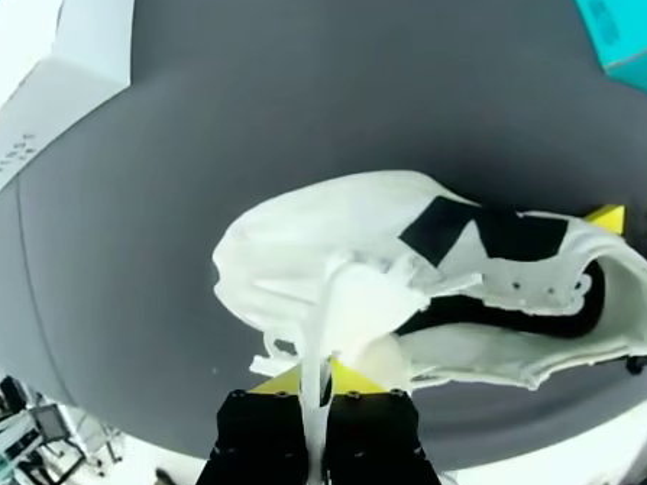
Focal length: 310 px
Query: Which one is more distant from the lens: the spot at column 167, row 482 or the spot at column 498, row 167?
Result: spot at column 167, row 482
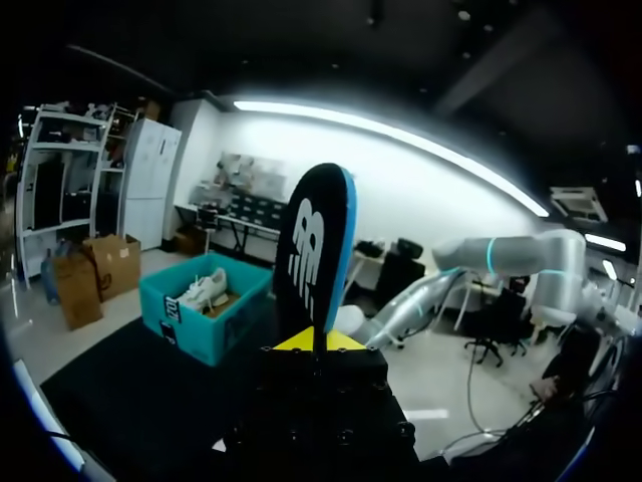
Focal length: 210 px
Query: Which one is more distant from the lens: the spot at column 342, row 105 or the spot at column 208, row 130?
Result: spot at column 208, row 130
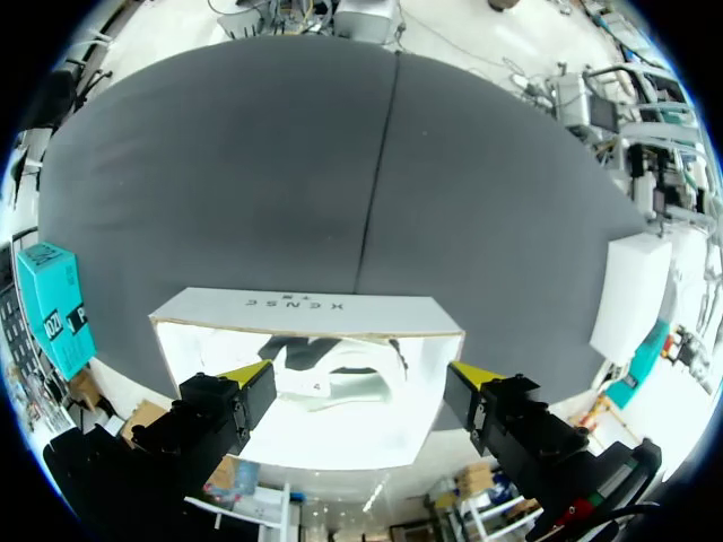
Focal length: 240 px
Query: Which one is more distant from the lens: the spot at column 294, row 154 or the spot at column 472, row 283?
Result: spot at column 472, row 283
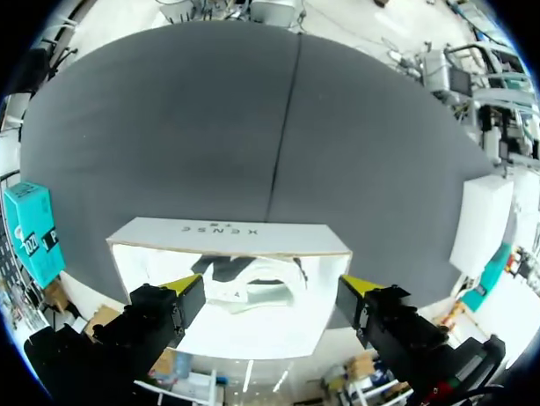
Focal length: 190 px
Query: Which one is more distant from the lens: the spot at column 334, row 323 or the shoebox at column 224, row 232?
Result: spot at column 334, row 323
